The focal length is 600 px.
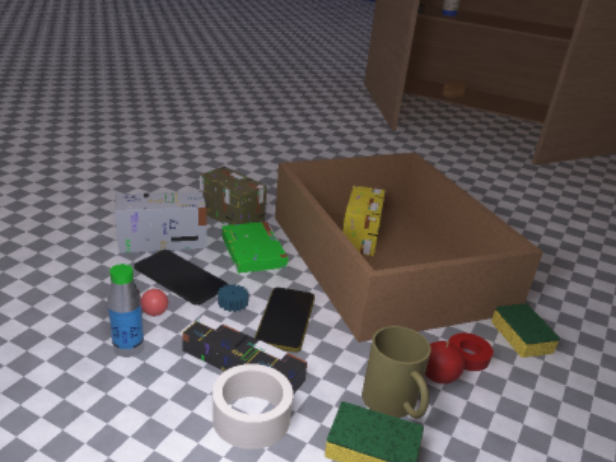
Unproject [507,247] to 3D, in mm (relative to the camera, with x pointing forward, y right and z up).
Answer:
(1013, 329, -29)

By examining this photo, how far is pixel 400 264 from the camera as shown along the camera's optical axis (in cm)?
111.0

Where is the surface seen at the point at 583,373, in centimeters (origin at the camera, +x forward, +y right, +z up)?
(89.6, 40.6, -21.1)

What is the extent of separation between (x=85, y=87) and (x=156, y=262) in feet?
3.395

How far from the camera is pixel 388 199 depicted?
1.293m

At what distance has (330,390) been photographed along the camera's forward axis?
81.5 centimetres

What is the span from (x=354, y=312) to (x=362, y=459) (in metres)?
0.260

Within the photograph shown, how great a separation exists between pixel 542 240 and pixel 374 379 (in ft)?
2.101

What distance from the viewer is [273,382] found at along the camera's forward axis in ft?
2.504

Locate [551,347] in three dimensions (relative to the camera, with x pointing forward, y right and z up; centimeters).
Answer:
(91.8, 36.8, -17.7)

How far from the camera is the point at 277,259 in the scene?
3.460 feet

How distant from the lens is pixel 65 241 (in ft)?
3.543

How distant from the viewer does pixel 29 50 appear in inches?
84.12

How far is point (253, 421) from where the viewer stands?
68.9 cm

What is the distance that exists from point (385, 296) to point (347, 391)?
15.2 cm

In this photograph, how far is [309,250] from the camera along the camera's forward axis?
3.484 feet
